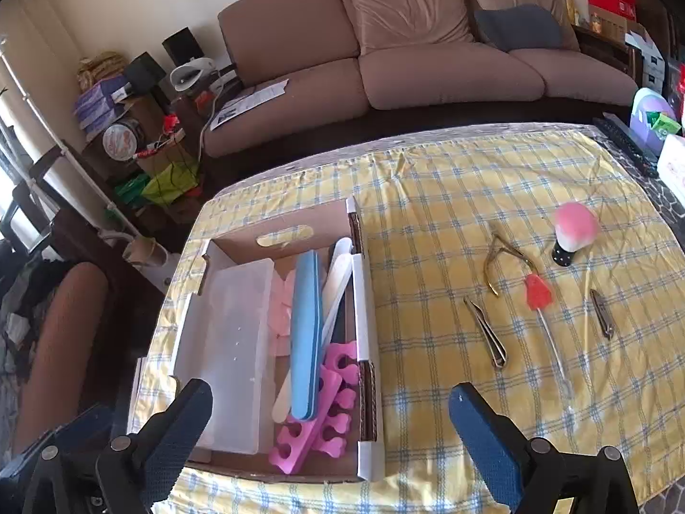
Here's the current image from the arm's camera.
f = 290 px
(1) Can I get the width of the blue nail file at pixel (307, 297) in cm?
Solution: ~2.7 centimeters
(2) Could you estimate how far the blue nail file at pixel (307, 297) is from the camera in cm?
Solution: ~27.2 centimeters
